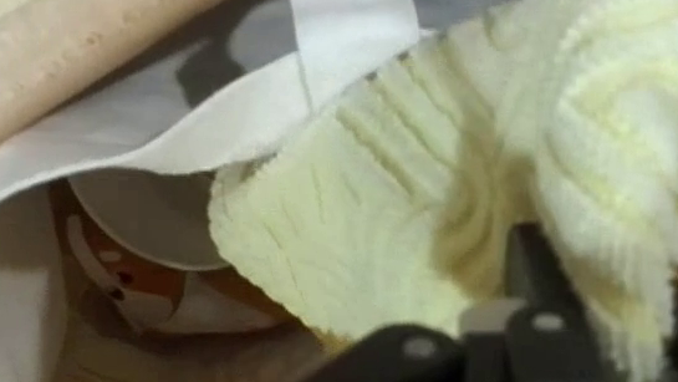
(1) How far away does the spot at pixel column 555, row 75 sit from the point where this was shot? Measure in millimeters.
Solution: 152 millimeters, roughly.
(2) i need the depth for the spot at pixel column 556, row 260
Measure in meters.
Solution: About 0.14 meters.
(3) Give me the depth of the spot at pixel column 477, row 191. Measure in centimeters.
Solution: The camera is 17 centimeters from the spot at pixel column 477, row 191.
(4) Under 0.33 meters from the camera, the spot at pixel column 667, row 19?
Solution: Yes
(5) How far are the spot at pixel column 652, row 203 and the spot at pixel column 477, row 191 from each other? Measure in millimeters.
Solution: About 41 millimeters apart.
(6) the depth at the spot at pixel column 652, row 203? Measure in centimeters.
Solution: It's about 14 centimeters away.
